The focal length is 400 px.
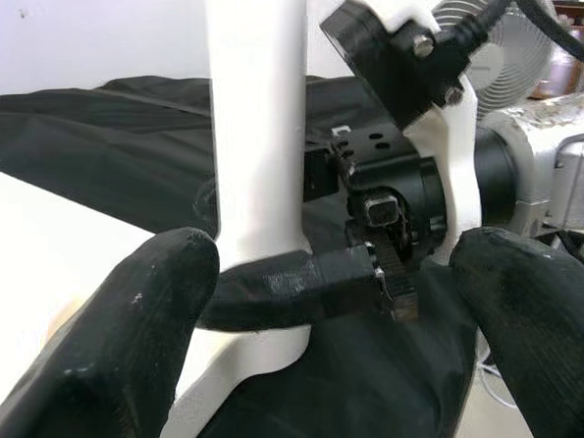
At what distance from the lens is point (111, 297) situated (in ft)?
0.22

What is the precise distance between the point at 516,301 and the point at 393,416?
0.13 m

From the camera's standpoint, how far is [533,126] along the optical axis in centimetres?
15.2

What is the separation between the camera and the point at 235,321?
110 mm

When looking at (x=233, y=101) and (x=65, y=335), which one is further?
(x=233, y=101)

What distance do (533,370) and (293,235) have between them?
125mm

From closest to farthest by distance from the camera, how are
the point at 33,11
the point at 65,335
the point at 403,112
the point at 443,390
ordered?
the point at 65,335, the point at 403,112, the point at 443,390, the point at 33,11

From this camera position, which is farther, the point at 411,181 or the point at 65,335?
the point at 411,181

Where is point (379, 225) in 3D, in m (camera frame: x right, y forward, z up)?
(0.033, 0.149, -0.002)

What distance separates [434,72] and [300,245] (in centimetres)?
9.9

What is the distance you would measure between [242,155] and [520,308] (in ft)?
0.39

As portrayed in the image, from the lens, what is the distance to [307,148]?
18.3cm

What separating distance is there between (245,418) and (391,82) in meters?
0.16

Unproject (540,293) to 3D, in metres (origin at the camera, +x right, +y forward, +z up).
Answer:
(0.043, 0.068, -0.013)

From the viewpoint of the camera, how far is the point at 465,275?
0.299ft

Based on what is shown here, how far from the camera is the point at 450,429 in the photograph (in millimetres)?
173

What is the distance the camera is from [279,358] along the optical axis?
205 mm

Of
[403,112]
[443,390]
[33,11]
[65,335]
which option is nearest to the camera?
[65,335]

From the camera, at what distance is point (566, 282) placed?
6.5 centimetres

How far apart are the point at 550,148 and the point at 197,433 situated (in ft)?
0.63

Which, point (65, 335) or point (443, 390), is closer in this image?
point (65, 335)

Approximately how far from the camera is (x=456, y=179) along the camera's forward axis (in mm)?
141

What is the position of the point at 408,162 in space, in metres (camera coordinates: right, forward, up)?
(0.043, 0.145, 0.021)
